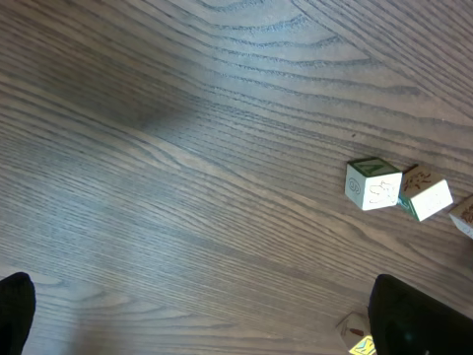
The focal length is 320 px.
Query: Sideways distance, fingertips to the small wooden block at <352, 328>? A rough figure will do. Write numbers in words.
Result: right by seven inches
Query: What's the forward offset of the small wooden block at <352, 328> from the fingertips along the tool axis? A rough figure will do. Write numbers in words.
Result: seven inches
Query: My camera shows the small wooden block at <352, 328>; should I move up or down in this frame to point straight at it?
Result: down
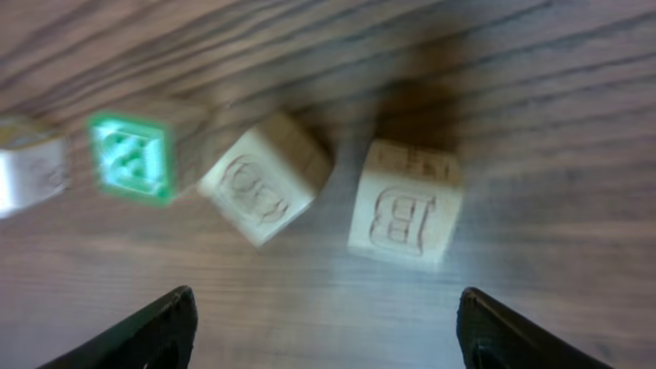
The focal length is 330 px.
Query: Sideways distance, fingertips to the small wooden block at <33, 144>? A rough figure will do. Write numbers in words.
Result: left by five inches
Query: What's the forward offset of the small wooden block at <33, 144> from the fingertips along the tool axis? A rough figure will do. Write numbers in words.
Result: three inches
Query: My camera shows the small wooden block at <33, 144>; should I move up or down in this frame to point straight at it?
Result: up
